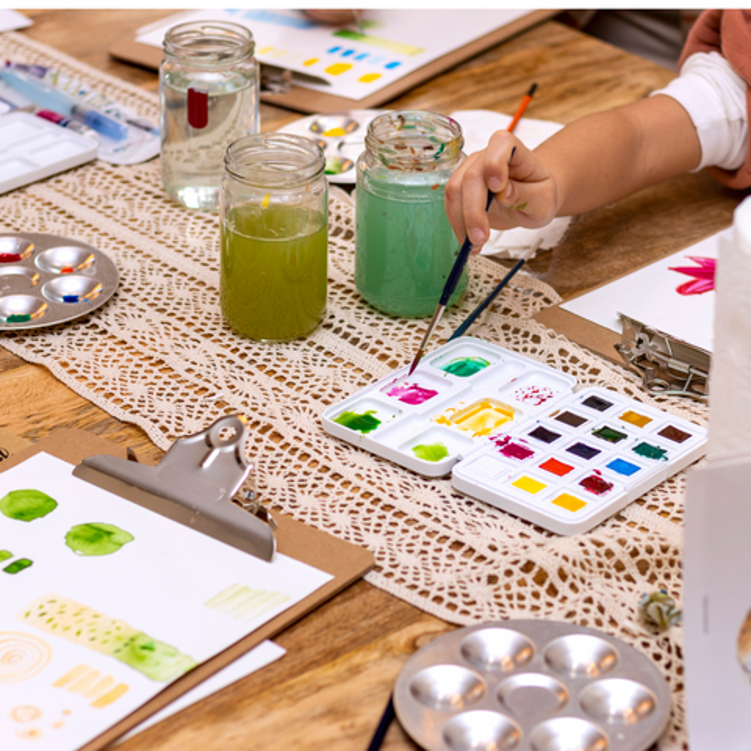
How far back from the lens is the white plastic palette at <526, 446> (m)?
0.787
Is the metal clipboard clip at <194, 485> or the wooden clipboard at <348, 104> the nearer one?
metal clipboard clip
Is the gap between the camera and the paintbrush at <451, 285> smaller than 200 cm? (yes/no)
Yes
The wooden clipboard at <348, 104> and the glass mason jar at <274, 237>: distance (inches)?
12.8
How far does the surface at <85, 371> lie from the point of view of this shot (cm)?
86.0
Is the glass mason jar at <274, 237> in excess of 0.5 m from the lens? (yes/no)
Yes
